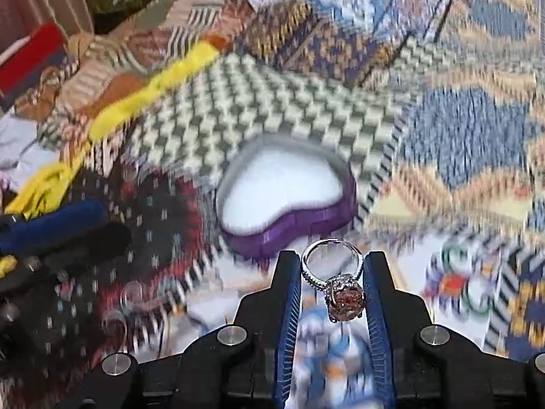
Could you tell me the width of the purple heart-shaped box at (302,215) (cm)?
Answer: 10.1 centimetres.
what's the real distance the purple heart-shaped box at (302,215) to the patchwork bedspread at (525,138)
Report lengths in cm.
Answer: 19.2 centimetres.
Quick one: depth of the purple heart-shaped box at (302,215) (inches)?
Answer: 9.9 inches.
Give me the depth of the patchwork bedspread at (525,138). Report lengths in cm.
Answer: 27.9 centimetres.
